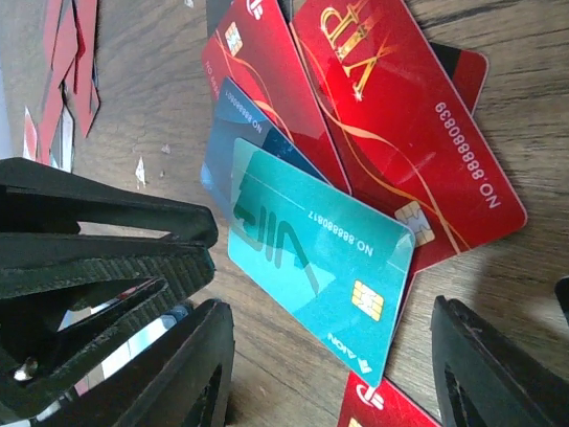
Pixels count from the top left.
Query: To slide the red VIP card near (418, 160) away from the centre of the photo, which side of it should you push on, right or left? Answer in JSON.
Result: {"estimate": "left"}
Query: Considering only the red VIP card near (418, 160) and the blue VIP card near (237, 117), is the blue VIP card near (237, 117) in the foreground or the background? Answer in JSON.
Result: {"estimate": "the background"}
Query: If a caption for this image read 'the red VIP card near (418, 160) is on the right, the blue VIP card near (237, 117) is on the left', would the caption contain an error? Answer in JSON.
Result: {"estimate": "no"}
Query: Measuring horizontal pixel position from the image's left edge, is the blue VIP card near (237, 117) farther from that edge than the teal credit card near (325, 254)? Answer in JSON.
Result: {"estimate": "no"}
